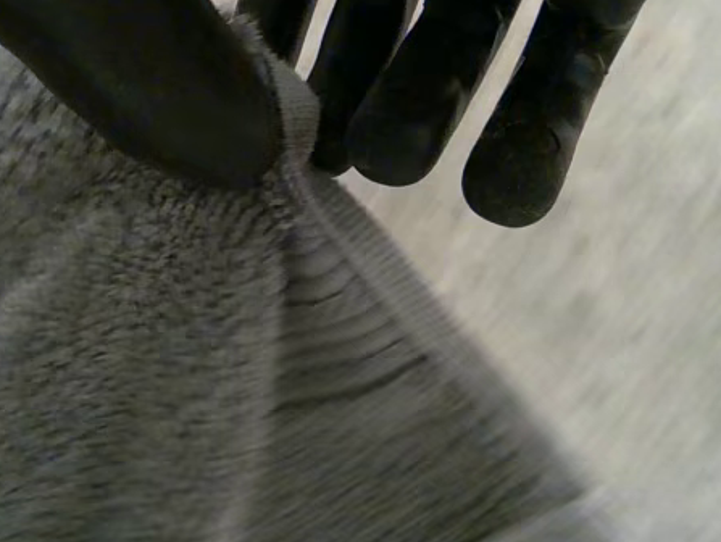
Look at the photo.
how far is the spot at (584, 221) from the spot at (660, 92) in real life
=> It's about 118 mm.
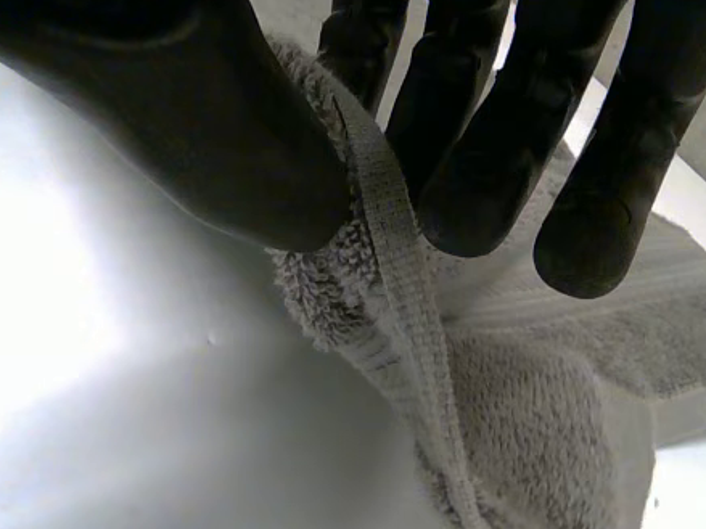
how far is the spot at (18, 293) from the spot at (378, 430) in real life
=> It's about 119 mm.
